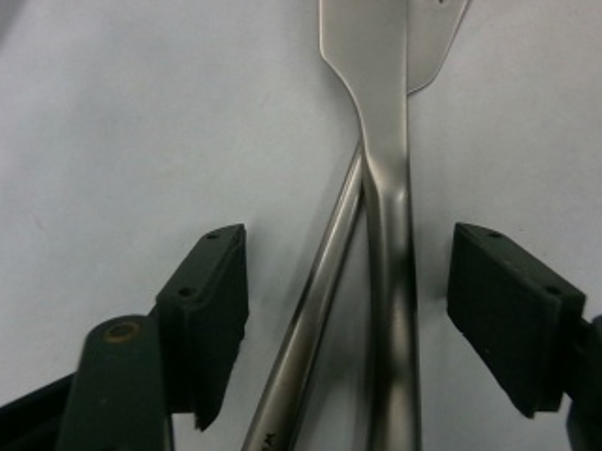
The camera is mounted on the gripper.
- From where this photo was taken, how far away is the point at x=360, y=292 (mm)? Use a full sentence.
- In this image, the depth of the point at x=360, y=292 is roughly 110 millimetres.
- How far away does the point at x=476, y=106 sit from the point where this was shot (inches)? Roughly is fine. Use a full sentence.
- Measured from the camera, the point at x=476, y=106 is 4 inches away.
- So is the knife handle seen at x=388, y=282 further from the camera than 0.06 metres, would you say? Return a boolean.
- True
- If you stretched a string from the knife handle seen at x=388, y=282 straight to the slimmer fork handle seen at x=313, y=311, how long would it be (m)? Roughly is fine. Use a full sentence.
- The direct distance between the knife handle seen at x=388, y=282 and the slimmer fork handle seen at x=313, y=311 works out to 0.02 metres.
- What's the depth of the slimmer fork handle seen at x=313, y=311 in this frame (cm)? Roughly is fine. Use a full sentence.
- Along the camera's viewing axis, the slimmer fork handle seen at x=313, y=311 is 11 centimetres out.
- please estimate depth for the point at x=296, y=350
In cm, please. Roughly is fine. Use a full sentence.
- The distance between the lens and the point at x=296, y=350 is 11 centimetres.
